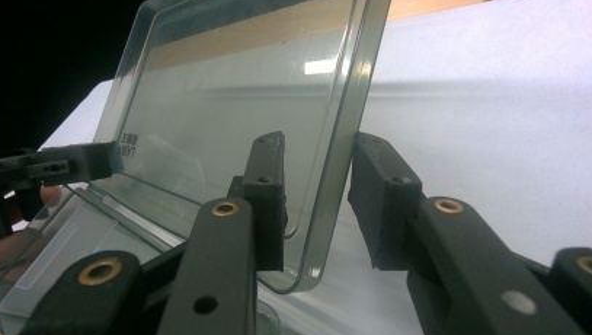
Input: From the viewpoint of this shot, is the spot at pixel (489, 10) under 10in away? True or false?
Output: true
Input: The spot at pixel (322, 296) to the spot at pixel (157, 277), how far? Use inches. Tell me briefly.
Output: About 3.0in, straight-line.
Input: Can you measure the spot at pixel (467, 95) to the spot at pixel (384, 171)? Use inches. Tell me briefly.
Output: Looks like 3.6in.
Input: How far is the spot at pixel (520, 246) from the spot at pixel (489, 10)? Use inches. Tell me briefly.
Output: Best guess: 5.1in.
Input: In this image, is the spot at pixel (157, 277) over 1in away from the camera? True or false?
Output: true
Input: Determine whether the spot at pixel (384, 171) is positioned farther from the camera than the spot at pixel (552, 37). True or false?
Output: false
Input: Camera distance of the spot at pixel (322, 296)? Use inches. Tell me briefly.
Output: Roughly 4.8in.
